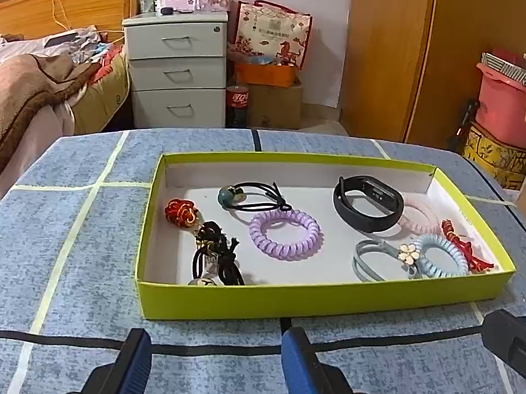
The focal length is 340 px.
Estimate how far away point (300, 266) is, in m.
0.232
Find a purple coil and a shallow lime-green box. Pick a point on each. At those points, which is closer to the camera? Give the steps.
Purple coil: at (301, 218), depth: about 26.0 cm
Shallow lime-green box: at (193, 176), depth: about 29.8 cm
Comparison: 26.0 < 29.8
Answer: purple coil
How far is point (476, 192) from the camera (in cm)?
31.7
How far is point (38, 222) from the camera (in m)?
0.268
